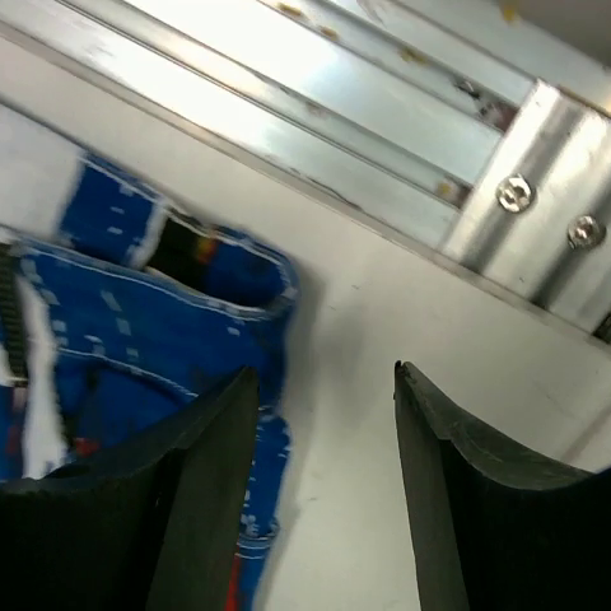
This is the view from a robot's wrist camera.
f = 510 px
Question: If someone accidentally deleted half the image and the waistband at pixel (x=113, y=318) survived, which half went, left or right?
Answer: right

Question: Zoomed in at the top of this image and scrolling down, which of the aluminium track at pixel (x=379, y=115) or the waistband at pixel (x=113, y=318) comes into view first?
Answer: the aluminium track

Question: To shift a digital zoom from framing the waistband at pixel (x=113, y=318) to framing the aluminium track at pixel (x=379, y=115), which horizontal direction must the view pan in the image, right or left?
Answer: right

